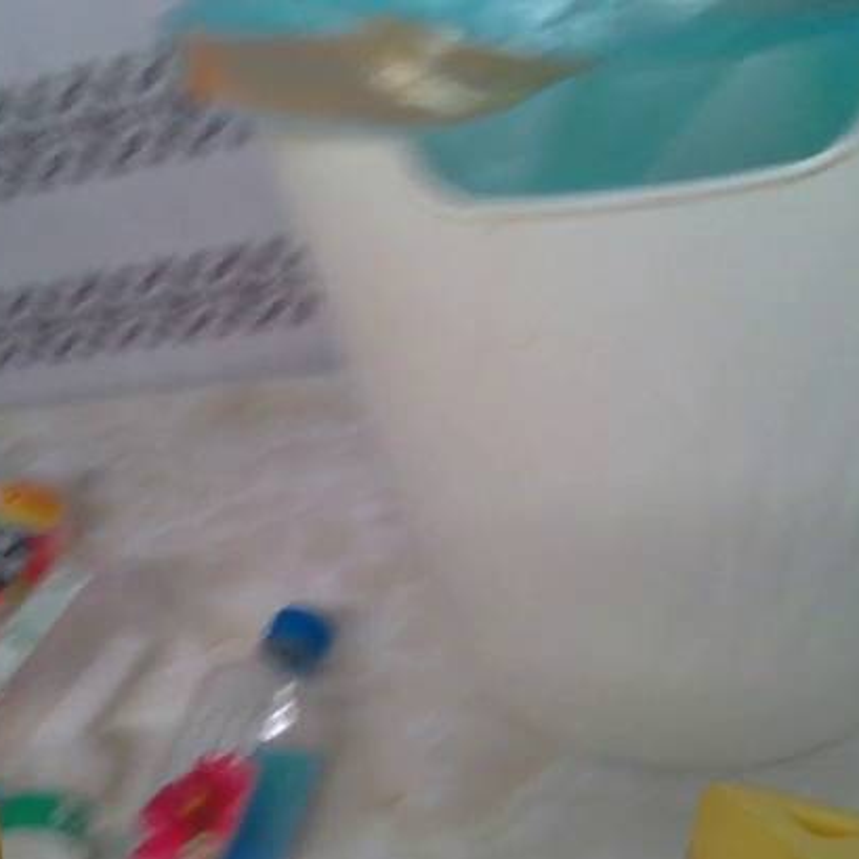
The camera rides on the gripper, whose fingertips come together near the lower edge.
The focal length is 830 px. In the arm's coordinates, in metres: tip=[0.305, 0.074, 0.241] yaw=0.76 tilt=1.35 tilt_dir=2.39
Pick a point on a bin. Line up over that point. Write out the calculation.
Bin: pixel (677, 463)
Spot straight below the gripper: below the image
Offset right in the image ~ 0.073 m
Offset up in the image ~ 0.121 m
Image right, in the arm's axes = (cos(yaw), sin(yaw)) = (cos(0.76), sin(0.76)) = (0.725, 0.689)
Image up, in the arm's axes = (-sin(yaw), cos(yaw)) = (-0.689, 0.725)
Move = offset right * image right + offset up * image up = 0.073 * (0.725, 0.689) + 0.121 * (-0.689, 0.725) = (-0.030, 0.138) m
New position = tip + move = (0.305, 0.074) + (-0.030, 0.138) = (0.275, 0.212) m
Length of the move = sqrt((-0.030)**2 + 0.138**2) = 0.141 m
Lined up already (within 0.02 m)? 0.141 >= 0.02, so no
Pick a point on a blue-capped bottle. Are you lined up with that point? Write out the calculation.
Blue-capped bottle: pixel (225, 809)
Spot straight below the gripper: below the image
Offset right in the image ~ -0.091 m
Offset up in the image ~ 0.115 m
Image right, in the arm's axes = (cos(yaw), sin(yaw)) = (cos(0.76), sin(0.76)) = (0.725, 0.689)
Image up, in the arm's axes = (-sin(yaw), cos(yaw)) = (-0.689, 0.725)
Move = offset right * image right + offset up * image up = -0.091 * (0.725, 0.689) + 0.115 * (-0.689, 0.725) = (-0.145, 0.021) m
New position = tip + move = (0.305, 0.074) + (-0.145, 0.021) = (0.160, 0.095) m
Length of the move = sqrt((-0.145)**2 + 0.021**2) = 0.147 m
Lined up (within 0.02 m)? 0.147 >= 0.02, so no
